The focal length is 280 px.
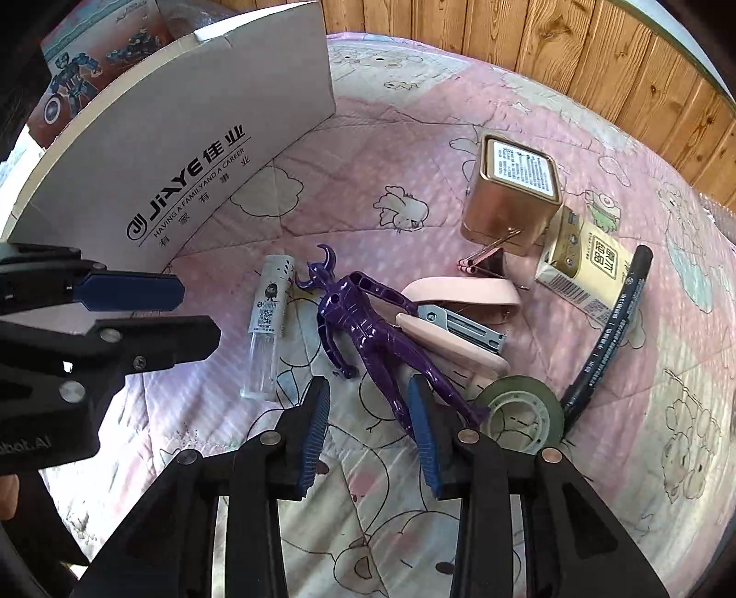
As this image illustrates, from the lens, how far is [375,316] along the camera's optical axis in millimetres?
127

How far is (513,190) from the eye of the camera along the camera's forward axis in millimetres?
117

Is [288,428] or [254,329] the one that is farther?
[254,329]

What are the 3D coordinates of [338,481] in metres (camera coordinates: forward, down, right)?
(0.117, 0.081, -0.014)

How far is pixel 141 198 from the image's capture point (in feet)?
0.395

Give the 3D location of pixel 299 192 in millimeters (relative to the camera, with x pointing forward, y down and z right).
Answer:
(182, -84, -47)

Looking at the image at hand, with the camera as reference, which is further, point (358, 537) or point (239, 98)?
point (239, 98)

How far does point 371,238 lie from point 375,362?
7.7 cm

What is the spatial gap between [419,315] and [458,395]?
4.0cm

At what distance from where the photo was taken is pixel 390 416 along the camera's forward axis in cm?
12.8

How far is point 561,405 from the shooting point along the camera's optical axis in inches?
4.42

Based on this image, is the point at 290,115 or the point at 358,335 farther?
the point at 290,115

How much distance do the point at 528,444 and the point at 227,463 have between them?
0.442 ft

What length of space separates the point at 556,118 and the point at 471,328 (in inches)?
12.40

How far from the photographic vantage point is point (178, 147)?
12.3cm

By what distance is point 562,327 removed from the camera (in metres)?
0.137

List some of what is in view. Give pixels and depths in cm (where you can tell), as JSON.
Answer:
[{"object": "gold tin", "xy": [511, 193], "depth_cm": 11.9}, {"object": "cream carton", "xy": [586, 267], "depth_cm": 12.5}, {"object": "small clear bottle", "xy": [268, 318]}, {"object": "pink stapler", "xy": [456, 318], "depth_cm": 12.5}, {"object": "green tape roll", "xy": [520, 413], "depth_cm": 12.3}, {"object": "wooden wall panel", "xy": [575, 50]}]

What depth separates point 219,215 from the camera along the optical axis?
182mm
